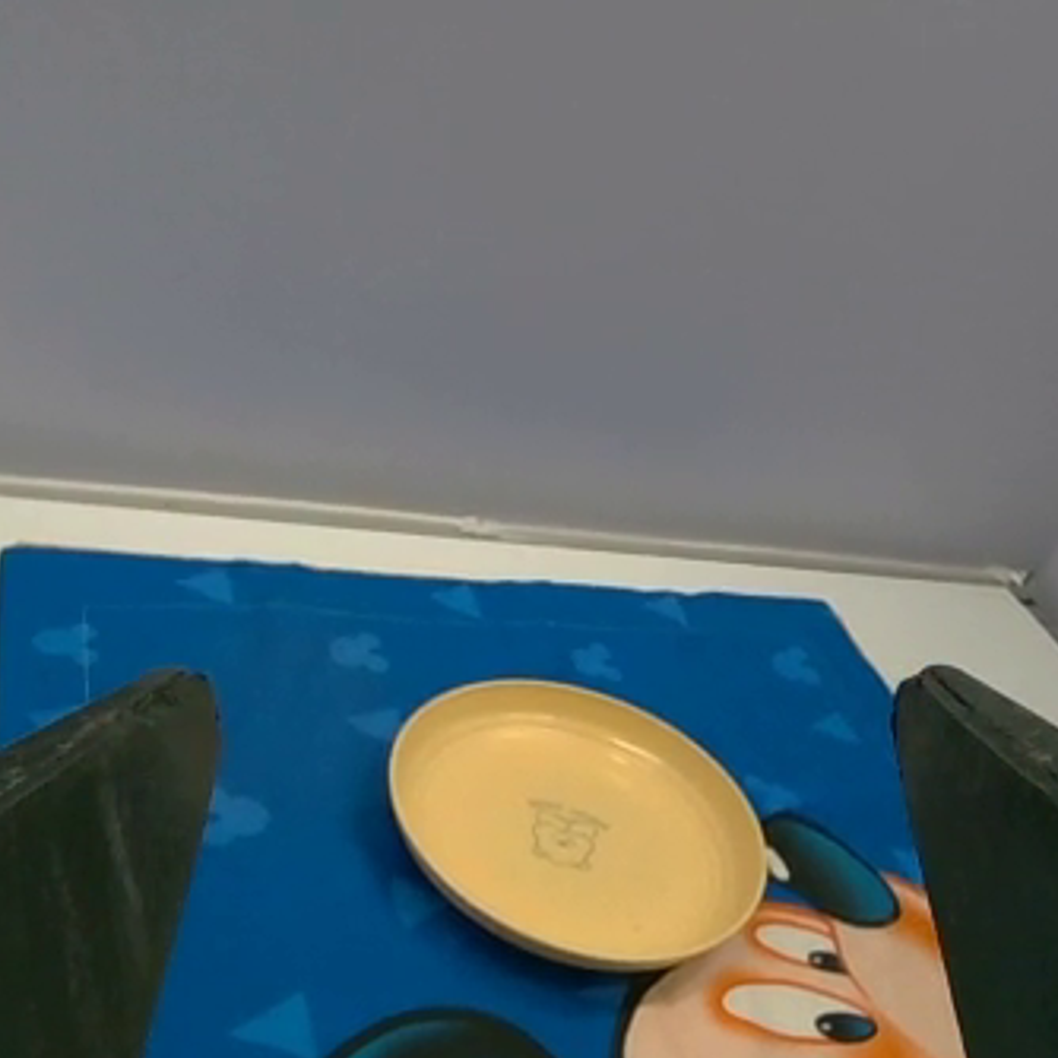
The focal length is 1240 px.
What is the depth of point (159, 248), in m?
0.69
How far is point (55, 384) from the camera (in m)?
0.72
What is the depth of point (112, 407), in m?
0.74
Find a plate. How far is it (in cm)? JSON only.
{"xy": [578, 828], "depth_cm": 63.8}
